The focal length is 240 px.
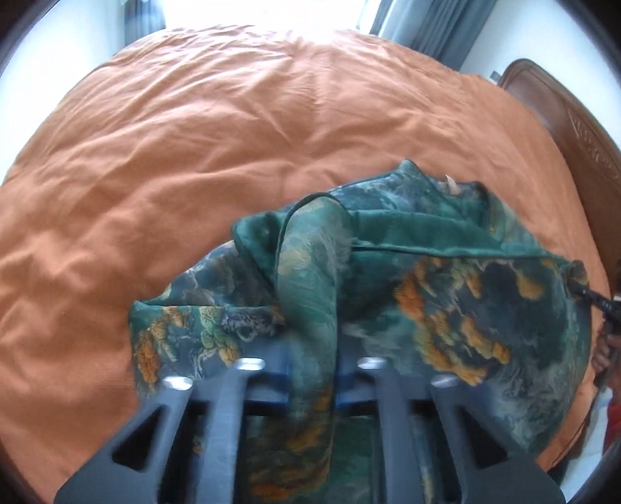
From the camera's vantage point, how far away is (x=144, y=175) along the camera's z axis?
0.151 m

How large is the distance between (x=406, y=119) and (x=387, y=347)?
12.65 inches

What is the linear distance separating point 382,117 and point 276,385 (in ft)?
1.079

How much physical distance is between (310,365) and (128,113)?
31.8 cm

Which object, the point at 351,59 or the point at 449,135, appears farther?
the point at 351,59

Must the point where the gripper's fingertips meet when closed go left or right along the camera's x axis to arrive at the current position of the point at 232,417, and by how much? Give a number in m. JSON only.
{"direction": "left", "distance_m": 0.020}

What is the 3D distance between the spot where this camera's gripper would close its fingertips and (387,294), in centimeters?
5.5

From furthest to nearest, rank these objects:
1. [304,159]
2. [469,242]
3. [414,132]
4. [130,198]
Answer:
[414,132]
[304,159]
[469,242]
[130,198]

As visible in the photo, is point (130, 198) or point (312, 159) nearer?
point (130, 198)

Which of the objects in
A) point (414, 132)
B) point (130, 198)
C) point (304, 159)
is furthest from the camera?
point (414, 132)

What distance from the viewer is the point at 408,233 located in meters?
0.160

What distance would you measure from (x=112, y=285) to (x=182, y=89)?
257 millimetres

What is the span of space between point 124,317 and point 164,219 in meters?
0.072

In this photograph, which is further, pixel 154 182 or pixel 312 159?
pixel 312 159

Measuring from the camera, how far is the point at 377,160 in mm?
232

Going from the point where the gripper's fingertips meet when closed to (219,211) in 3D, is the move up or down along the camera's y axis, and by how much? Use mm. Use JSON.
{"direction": "up", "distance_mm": 65}

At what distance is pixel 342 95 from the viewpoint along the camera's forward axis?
281 mm

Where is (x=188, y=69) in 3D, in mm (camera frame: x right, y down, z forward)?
(-185, -285, 248)

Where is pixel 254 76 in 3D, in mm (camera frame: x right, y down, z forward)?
(-76, -252, 260)

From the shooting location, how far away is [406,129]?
0.906 feet

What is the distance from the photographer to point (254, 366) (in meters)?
0.074

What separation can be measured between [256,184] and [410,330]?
0.152 metres

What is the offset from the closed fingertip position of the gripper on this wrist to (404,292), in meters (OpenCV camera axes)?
(0.064, -0.010, 0.018)

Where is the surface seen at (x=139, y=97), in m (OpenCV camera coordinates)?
(-0.221, -0.207, 0.201)

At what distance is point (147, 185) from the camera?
14.9 cm

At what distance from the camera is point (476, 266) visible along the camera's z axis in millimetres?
161

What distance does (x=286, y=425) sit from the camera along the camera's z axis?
8.1cm
